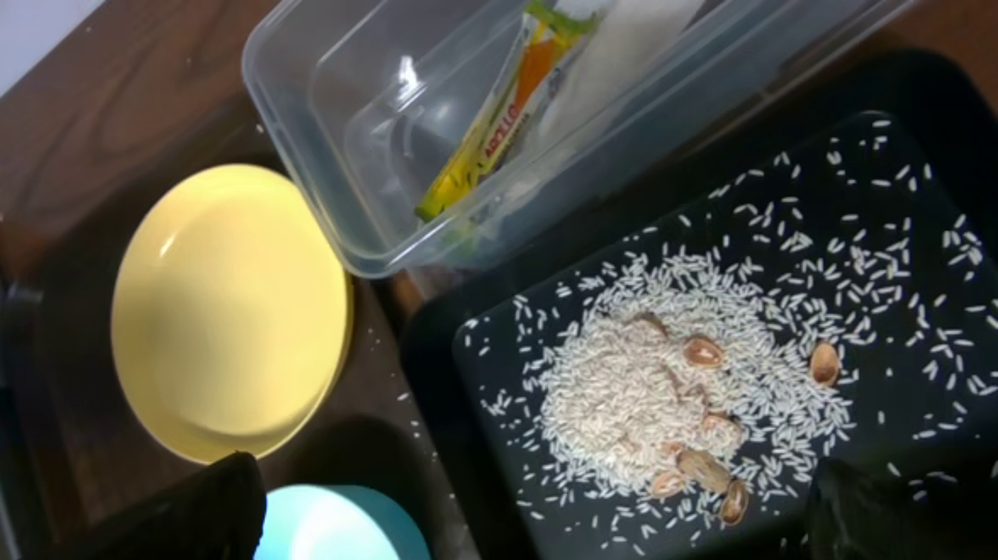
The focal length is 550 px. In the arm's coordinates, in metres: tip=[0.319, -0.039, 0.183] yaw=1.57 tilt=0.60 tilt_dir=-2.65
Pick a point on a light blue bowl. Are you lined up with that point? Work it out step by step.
Light blue bowl: pixel (342, 559)
Spot straight below the gripper: (645, 410)
Offset right in the picture: about -0.175 m
Offset up in the picture: about -0.093 m
Picture right, in the arm's axes = (cos(yaw), sin(yaw)) = (cos(1.57), sin(1.57)) = (0.001, 1.000)
Picture up, in the arm's axes = (-sin(yaw), cos(yaw)) = (-1.000, 0.001)
Move = offset right * picture right + offset up * picture up = -0.175 * (0.001, 1.000) + (-0.093) * (-1.000, 0.001) = (0.093, -0.175) m
Goal = tip + move = (0.319, -0.039) + (0.093, -0.175) = (0.412, -0.214) m
Length of the move = sqrt(0.093^2 + (-0.175)^2) = 0.198 m
Lined up (within 0.02 m)? 0.198 >= 0.02, so no
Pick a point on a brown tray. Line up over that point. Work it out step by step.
Brown tray: pixel (360, 443)
Spot straight below the gripper: (645, 410)
Offset right in the picture: about -0.165 m
Offset up in the picture: about -0.027 m
Picture right, in the arm's axes = (cos(yaw), sin(yaw)) = (cos(1.57), sin(1.57)) = (0.001, 1.000)
Picture up, in the arm's axes = (-sin(yaw), cos(yaw)) = (-1.000, 0.001)
Move = offset right * picture right + offset up * picture up = -0.165 * (0.001, 1.000) + (-0.027) * (-1.000, 0.001) = (0.027, -0.165) m
Goal = tip + move = (0.319, -0.039) + (0.027, -0.165) = (0.346, -0.204) m
Length of the move = sqrt(0.027^2 + (-0.165)^2) = 0.167 m
Already lined up (within 0.02 m)? 0.167 >= 0.02, so no
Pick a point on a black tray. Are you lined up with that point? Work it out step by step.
Black tray: pixel (908, 85)
Spot straight below the gripper: (645, 410)
Offset right in the picture: about 0.117 m
Offset up in the picture: about 0.145 m
Picture right, in the arm's axes = (cos(yaw), sin(yaw)) = (cos(1.57), sin(1.57)) = (0.001, 1.000)
Picture up, in the arm's axes = (-sin(yaw), cos(yaw)) = (-1.000, 0.001)
Move = offset right * picture right + offset up * picture up = 0.117 * (0.001, 1.000) + 0.145 * (-1.000, 0.001) = (-0.145, 0.117) m
Goal = tip + move = (0.319, -0.039) + (-0.145, 0.117) = (0.174, 0.078) m
Length of the move = sqrt((-0.145)^2 + 0.117^2) = 0.186 m
Lined up (within 0.02 m)? 0.186 >= 0.02, so no
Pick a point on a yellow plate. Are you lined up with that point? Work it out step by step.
Yellow plate: pixel (233, 291)
Spot straight below the gripper: (645, 410)
Offset right in the picture: about -0.263 m
Offset up in the picture: about 0.066 m
Picture right, in the arm's axes = (cos(yaw), sin(yaw)) = (cos(1.57), sin(1.57)) = (0.001, 1.000)
Picture up, in the arm's axes = (-sin(yaw), cos(yaw)) = (-1.000, 0.001)
Move = offset right * picture right + offset up * picture up = -0.263 * (0.001, 1.000) + 0.066 * (-1.000, 0.001) = (-0.066, -0.263) m
Goal = tip + move = (0.319, -0.039) + (-0.066, -0.263) = (0.253, -0.302) m
Length of the move = sqrt((-0.066)^2 + (-0.263)^2) = 0.271 m
Lined up (within 0.02 m)? 0.271 >= 0.02, so no
